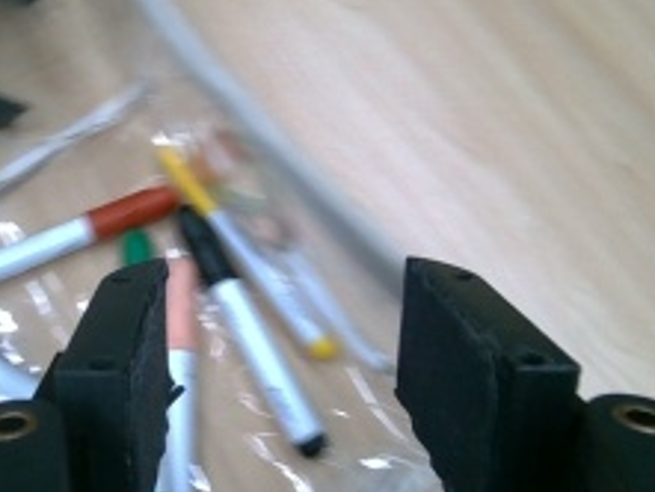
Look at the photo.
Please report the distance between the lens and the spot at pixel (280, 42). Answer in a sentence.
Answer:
The depth is 15 in.
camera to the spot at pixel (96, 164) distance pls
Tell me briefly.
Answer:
13 in or so.
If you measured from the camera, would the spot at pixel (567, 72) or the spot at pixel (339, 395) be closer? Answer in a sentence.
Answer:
The spot at pixel (339, 395) sits closer.
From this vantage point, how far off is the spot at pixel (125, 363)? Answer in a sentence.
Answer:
That's 3 in.
